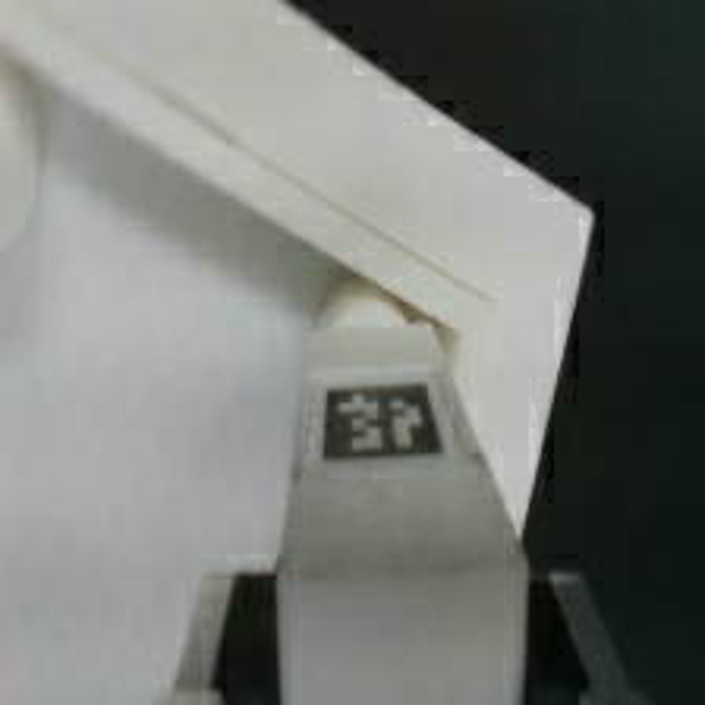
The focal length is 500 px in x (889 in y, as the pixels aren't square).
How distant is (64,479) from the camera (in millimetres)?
155

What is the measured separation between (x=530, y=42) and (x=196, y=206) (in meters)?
0.103

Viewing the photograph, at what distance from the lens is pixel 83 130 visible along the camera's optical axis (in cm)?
14.4

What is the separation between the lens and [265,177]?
0.397 ft

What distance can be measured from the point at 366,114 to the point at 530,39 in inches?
2.35

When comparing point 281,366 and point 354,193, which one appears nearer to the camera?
point 354,193

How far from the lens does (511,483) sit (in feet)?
0.438

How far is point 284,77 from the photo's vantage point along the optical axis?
11.9 cm

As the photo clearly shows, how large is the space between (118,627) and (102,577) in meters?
0.011

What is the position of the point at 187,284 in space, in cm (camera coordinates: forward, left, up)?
(15.0, 5.1, 1.1)

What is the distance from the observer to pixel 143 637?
0.162 metres

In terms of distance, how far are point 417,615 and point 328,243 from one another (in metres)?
0.072

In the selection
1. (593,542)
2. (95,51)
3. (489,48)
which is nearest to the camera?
(95,51)

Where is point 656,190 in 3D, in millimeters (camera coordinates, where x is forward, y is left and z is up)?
(155, -93, 27)

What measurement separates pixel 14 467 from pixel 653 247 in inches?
8.00

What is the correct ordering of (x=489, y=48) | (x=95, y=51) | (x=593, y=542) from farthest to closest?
(x=593, y=542) → (x=489, y=48) → (x=95, y=51)

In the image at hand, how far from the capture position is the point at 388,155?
0.122 metres

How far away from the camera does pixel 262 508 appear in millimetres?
159

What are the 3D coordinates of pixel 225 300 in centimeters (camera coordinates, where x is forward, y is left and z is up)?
(15.1, 4.0, 0.8)

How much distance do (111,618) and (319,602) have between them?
5.09 inches

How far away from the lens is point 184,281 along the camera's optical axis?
15.0 cm

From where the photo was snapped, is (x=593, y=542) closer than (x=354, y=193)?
No

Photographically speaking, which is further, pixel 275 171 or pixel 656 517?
pixel 656 517
